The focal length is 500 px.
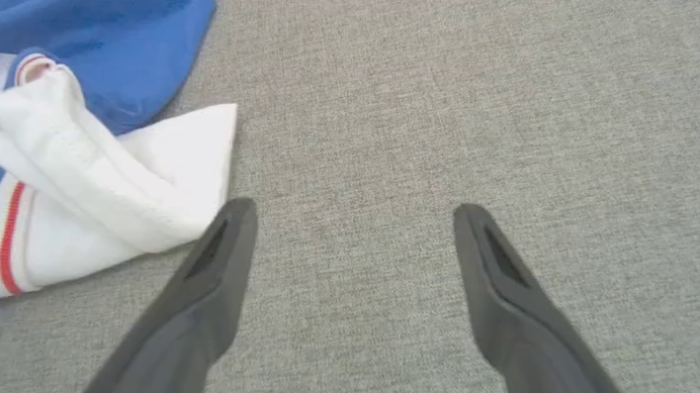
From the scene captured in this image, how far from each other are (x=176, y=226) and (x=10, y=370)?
8.2cm

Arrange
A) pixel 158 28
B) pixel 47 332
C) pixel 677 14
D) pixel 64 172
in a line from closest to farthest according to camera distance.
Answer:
pixel 64 172 < pixel 47 332 < pixel 677 14 < pixel 158 28

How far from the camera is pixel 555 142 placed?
0.186 meters

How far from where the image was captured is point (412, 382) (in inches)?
6.18

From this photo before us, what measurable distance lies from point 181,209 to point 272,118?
0.057 meters

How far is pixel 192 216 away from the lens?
7.25 inches

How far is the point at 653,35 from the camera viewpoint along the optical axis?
0.204 metres

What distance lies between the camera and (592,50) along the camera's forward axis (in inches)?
8.04

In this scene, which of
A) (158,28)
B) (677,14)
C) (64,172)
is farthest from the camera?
(158,28)

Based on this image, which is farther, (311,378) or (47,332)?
(47,332)

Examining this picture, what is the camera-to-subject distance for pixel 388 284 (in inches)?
6.75

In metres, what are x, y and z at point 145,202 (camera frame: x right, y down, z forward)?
(-0.073, 0.002, 0.176)

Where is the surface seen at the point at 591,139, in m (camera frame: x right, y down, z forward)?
(0.089, -0.021, 0.185)

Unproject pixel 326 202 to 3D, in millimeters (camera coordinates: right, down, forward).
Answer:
(-9, 2, 189)

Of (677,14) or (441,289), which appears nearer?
(441,289)

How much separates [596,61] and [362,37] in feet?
0.326

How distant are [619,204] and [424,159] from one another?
6.8 centimetres

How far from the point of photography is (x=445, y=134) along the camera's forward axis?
0.640 ft

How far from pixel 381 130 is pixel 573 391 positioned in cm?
14.2

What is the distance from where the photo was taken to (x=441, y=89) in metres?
0.206

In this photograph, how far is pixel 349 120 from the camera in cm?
20.6

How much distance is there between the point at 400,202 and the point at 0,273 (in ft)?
0.502

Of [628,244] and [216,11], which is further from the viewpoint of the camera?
[216,11]
